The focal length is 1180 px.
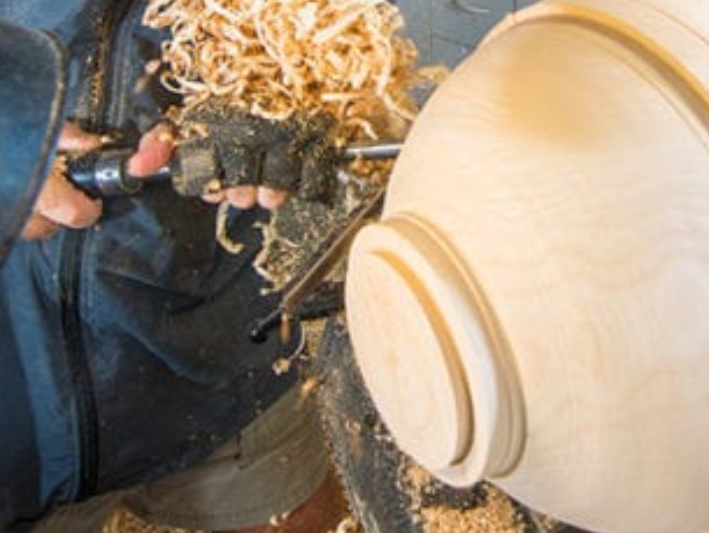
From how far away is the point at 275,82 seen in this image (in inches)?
47.5

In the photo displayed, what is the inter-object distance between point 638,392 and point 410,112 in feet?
2.02

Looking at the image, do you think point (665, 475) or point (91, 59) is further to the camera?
point (91, 59)

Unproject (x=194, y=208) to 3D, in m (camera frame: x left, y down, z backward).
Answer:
(0.20, -0.07, -1.52)

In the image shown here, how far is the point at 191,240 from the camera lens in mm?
1537

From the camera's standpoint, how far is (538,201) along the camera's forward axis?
66cm

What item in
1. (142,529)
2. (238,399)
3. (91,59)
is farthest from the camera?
(142,529)

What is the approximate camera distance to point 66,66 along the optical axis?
76 centimetres

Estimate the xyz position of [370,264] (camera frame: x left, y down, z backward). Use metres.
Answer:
(-0.01, 0.00, -0.73)

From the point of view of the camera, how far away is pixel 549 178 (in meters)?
0.66

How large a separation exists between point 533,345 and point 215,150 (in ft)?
1.79

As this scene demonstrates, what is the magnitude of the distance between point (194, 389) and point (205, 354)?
2.5 inches

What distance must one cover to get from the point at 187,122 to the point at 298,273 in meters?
0.19

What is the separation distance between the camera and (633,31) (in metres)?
0.68

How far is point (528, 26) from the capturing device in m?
0.76

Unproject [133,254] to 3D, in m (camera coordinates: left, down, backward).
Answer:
(0.27, -0.02, -1.49)

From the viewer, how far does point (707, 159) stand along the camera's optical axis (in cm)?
63

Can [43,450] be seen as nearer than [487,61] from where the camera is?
No

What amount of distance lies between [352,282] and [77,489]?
1.02 m

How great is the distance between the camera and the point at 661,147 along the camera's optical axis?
635 mm

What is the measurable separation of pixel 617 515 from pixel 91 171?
26.7 inches

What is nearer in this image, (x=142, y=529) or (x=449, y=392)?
(x=449, y=392)

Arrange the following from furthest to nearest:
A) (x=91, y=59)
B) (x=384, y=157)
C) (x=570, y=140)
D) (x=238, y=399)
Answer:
1. (x=238, y=399)
2. (x=91, y=59)
3. (x=384, y=157)
4. (x=570, y=140)
